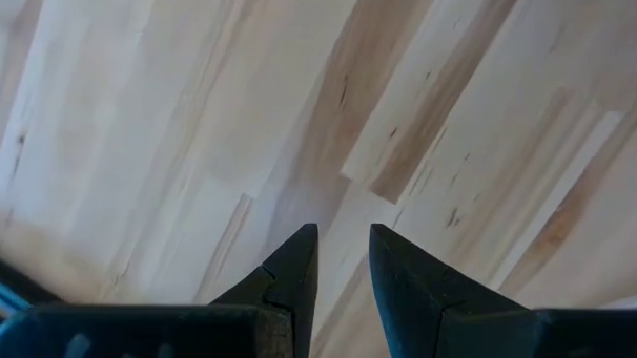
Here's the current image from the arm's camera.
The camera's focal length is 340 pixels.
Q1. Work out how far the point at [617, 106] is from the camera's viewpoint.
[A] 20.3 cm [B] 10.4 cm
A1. A

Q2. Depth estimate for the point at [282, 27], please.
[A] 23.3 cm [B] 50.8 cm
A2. A

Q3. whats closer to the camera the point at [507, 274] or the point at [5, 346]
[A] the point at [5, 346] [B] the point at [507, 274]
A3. A

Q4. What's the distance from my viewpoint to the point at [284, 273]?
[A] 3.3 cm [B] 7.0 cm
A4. B

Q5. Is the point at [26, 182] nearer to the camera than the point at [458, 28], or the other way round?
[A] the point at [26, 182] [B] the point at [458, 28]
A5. B

